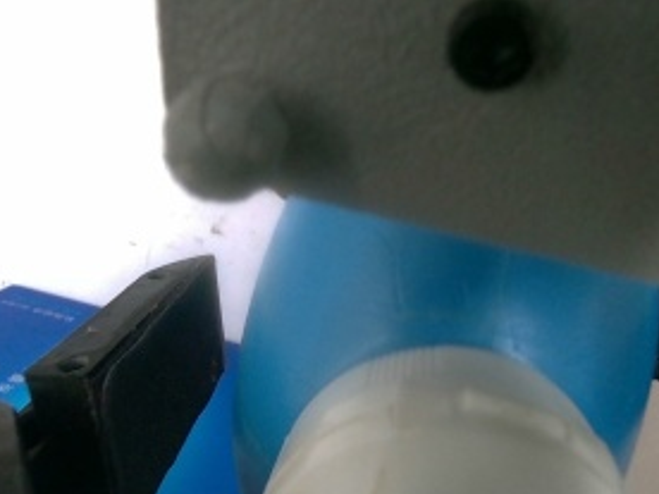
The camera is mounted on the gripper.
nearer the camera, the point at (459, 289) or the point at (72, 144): point at (459, 289)
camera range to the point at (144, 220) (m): 0.359
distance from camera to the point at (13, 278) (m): 0.381
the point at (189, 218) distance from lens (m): 0.355
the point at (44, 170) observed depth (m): 0.357
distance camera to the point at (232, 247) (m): 0.357
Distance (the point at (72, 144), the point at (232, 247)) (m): 0.119
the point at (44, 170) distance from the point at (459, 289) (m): 0.360
